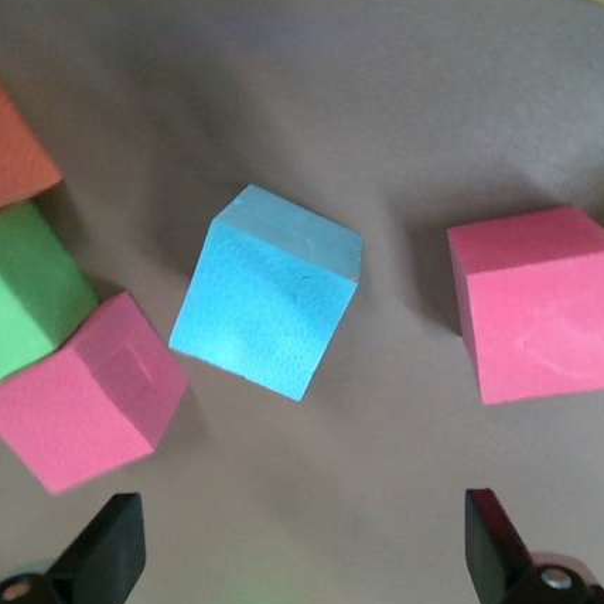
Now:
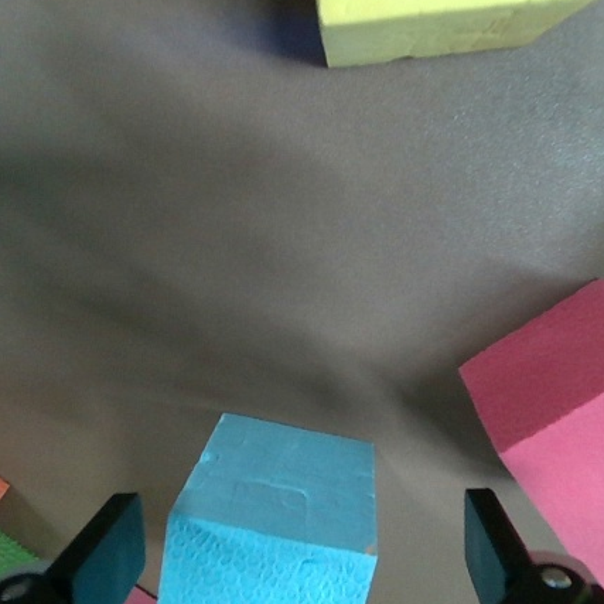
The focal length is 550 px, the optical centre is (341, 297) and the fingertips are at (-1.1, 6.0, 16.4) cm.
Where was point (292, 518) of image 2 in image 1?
[300, 249]
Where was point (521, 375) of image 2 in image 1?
[494, 241]
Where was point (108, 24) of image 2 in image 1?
out of view
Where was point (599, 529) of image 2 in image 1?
[503, 352]
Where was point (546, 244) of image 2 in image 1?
[550, 164]
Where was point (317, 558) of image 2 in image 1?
[314, 275]
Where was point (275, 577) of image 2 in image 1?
[277, 282]
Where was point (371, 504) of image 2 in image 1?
[357, 264]
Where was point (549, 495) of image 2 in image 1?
[483, 316]
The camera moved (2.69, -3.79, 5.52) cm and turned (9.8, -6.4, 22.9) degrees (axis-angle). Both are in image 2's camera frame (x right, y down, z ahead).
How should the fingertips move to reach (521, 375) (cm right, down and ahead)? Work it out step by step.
Match in image 1: (494, 241)
Lens distortion: small
With the camera's turn undone = (494, 241) rotated by (-9.8, 6.4, -22.9) degrees = (542, 264)
Disparity in y = 264 − 375 = -111 px
Pixels from centre = 264 − 297 = -33 px
Depth = (focal length × move down − pixels from centre × move ahead) / disparity = (550 × (-3.79) − (-33) × 5.52) / (-111) = (-2084.5 − (-182.16)) / (-111) = -1902.34 / (-111) = 17.1 cm
Right of the camera = (x − centre x) × depth / focal length = (521 − 341) × 17.1 / 550 = 5.6 cm
Down from the camera = (y − centre y) × depth / focal length = (375 − 297) × 17.1 / 550 = 2.4 cm
From the fingertips = (right, down, depth) − fingertips = (5.6, 2.4, 17.1) − (-1.1, 6.0, 16.4) = (6.7, -3.6, 0.7) cm
Between the fingers? no
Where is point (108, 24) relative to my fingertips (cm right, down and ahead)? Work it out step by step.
Match in image 1: out of view, so can't triangulate
Depth by eye ≈ 17.6 cm
Right of the camera ≈ -7.6 cm
Down from the camera ≈ -8.9 cm
From the fingertips = (right, down, depth) − fingertips = (-7.6, -8.9, 17.6) − (-1.1, 6.0, 16.4) = (-6.5, -14.9, 1.2) cm
Between the fingers? no
